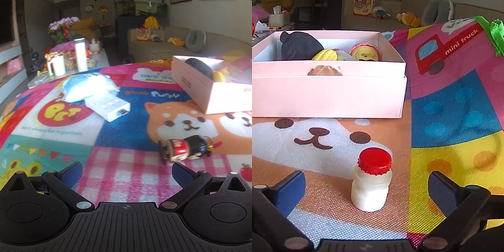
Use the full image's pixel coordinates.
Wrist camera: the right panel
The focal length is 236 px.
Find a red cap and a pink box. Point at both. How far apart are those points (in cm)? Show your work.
Red cap: pixel (375, 161), depth ≈ 14.7 cm
Pink box: pixel (318, 92), depth ≈ 25.4 cm
Difference across the image ≈ 8.0 cm
Depth difference = 25.4 - 14.7 = 10.7 cm
Straight-line distance = √(difference across the image² + depth difference²) = √(8.0² + 10.7²) = 13.4 cm
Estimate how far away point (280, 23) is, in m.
1.56
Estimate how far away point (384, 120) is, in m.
0.28
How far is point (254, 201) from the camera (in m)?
0.07
